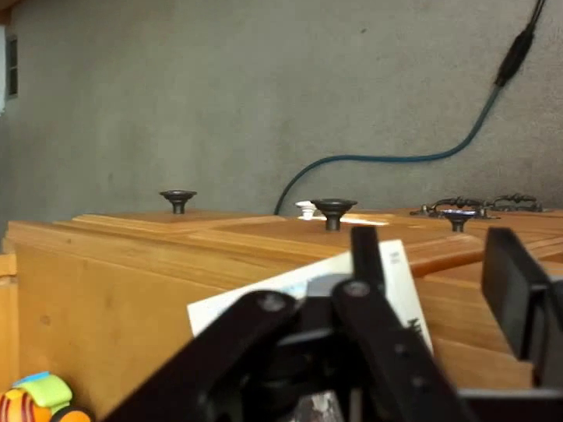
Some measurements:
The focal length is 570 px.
1. Depth of the spot at (416, 245) from the viewer? Tell me briefly.
12.5 inches, roughly.
2. How far are the spot at (156, 247) and the spot at (456, 318) from each other? Tell me briefly.
About 7.9 inches apart.
3. From this vantage point, how far off is the spot at (316, 406)? Tell me briefly.
Maybe 8.3 inches.
4. Between the spot at (281, 221) and the spot at (229, 11), what's the distance? Answer in a sentence.
I get 47.1 inches.
5. distance from camera to the spot at (156, 247)? Tell me briefly.
Maybe 13.4 inches.
6. Hey, which is nearer the camera, the spot at (439, 65) or the spot at (229, 11)? Answer in a sentence.
The spot at (439, 65) sits closer.
